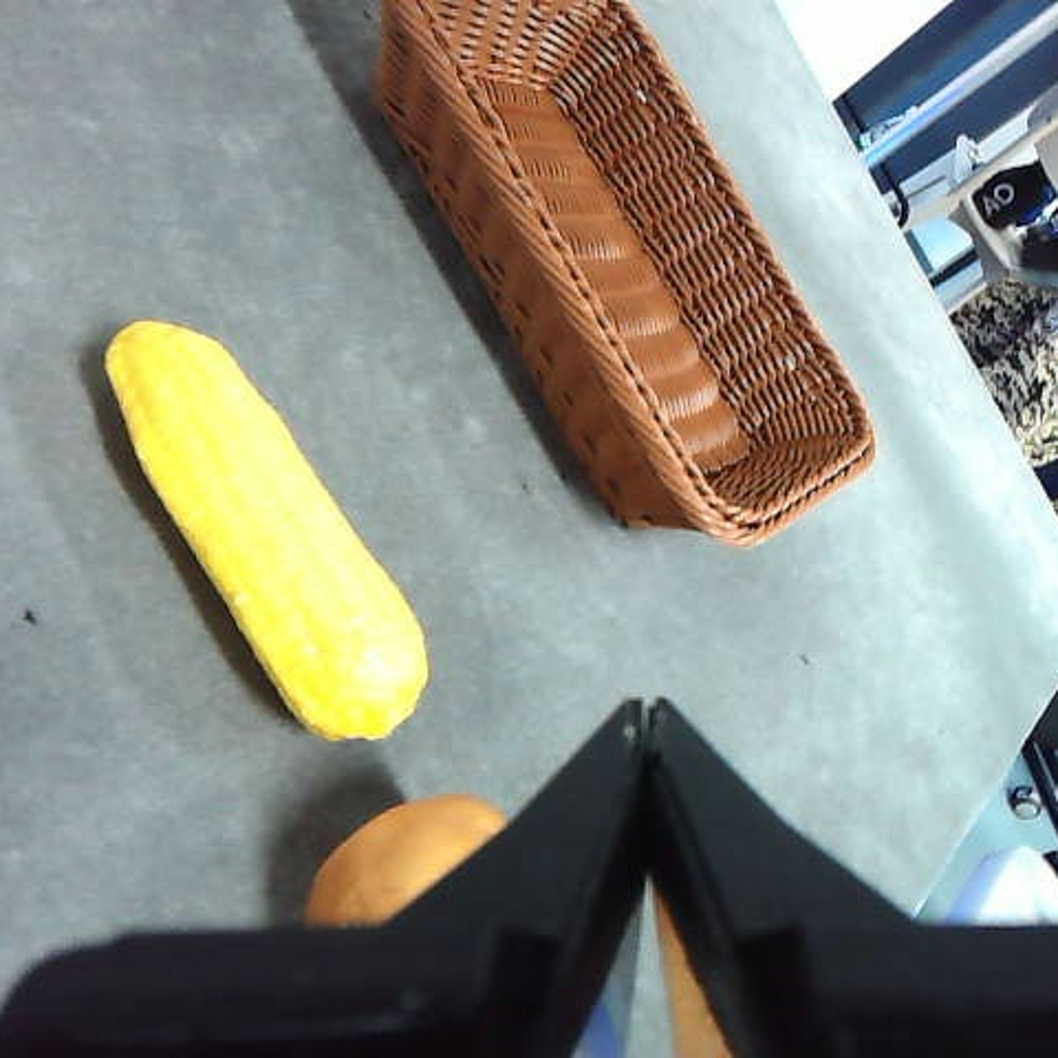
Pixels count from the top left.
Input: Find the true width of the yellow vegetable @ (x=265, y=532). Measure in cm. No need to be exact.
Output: Best guess: 4 centimeters.
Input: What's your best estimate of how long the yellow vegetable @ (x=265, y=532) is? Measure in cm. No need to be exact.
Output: Best guess, 14 centimeters.
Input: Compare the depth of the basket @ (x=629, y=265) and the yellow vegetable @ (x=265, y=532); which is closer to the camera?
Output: The nearer one is the yellow vegetable.
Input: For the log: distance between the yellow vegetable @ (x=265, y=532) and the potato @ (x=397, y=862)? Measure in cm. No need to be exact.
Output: Looks like 9 centimeters.
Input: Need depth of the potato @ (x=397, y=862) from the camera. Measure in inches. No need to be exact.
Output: It's 9 inches away.
